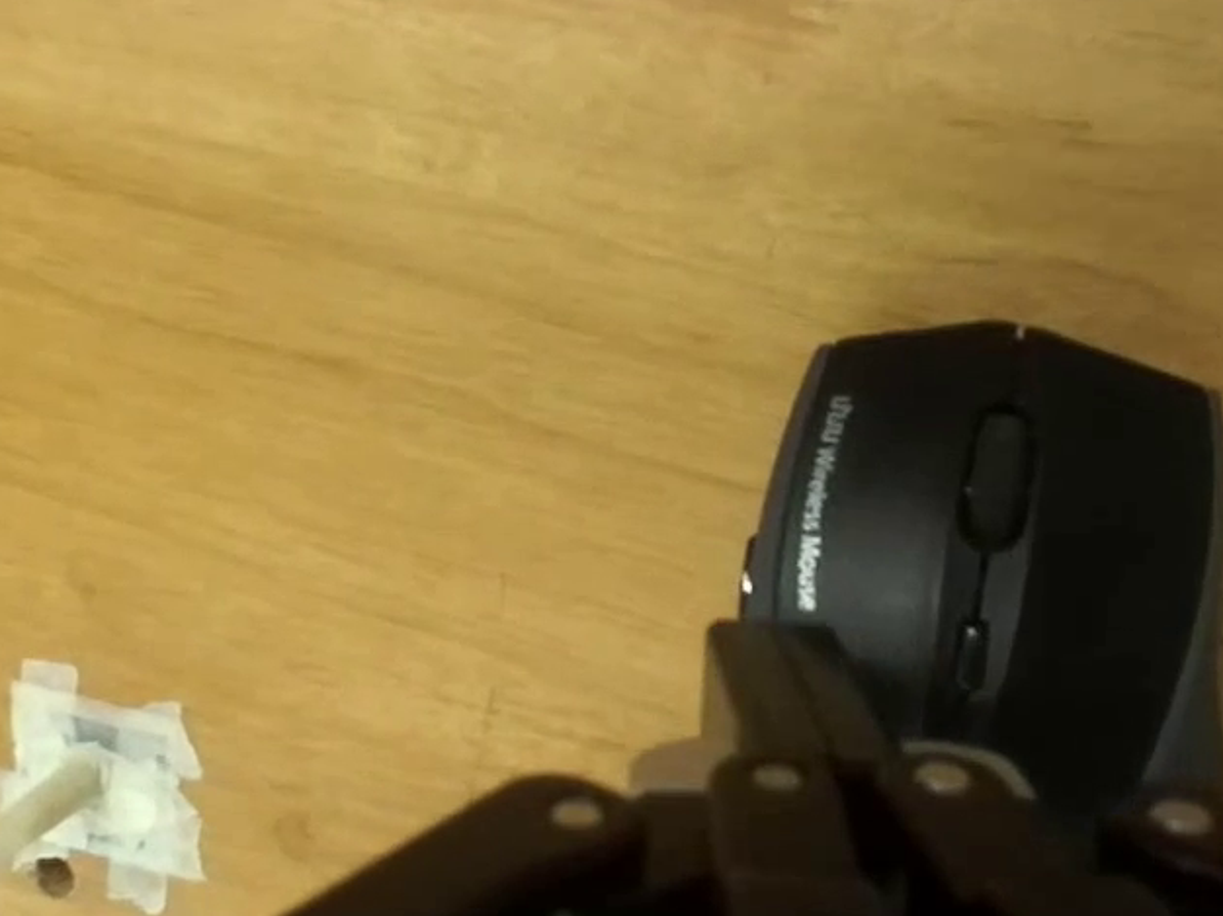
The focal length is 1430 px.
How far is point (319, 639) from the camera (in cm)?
25.7
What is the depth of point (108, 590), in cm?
27.0
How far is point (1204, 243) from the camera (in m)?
0.20
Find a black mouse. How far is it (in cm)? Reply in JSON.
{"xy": [997, 493], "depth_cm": 18.7}
